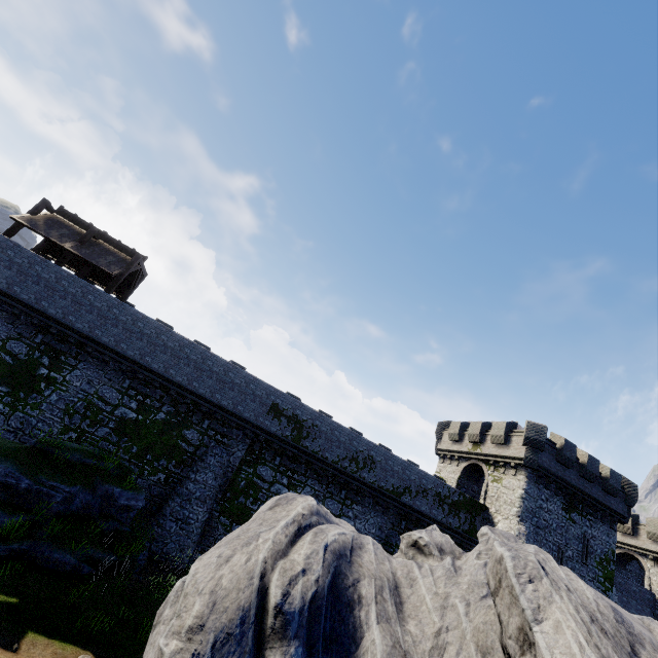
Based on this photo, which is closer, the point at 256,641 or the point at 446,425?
the point at 256,641

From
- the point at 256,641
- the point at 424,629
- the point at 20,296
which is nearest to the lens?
the point at 256,641

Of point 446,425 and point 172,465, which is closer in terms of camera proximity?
point 172,465

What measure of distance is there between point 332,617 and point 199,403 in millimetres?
19099

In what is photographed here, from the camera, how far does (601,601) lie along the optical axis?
186 centimetres

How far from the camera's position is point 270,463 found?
67.4ft

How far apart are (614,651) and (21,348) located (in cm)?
2381

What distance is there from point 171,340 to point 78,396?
17.7ft

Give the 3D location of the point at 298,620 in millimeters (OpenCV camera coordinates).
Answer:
(-190, 1829, 2064)

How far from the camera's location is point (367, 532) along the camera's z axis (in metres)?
21.6

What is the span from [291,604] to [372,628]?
0.63 meters

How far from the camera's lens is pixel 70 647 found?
8.75 meters

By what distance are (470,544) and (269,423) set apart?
17.1 meters

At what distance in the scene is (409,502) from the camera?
22688 mm

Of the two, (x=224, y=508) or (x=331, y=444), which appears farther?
(x=331, y=444)

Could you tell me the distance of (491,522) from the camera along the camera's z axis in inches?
950

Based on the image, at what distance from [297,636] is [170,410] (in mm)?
19706

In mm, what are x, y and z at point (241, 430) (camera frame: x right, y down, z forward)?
(-5448, 6276, 20391)

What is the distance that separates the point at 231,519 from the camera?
19.0 metres

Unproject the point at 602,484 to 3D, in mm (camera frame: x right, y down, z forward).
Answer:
(21185, 12043, 25438)

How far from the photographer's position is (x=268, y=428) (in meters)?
20.5

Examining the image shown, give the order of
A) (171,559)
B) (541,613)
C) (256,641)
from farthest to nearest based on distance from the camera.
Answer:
1. (171,559)
2. (256,641)
3. (541,613)

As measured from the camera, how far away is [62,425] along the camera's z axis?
56.6ft
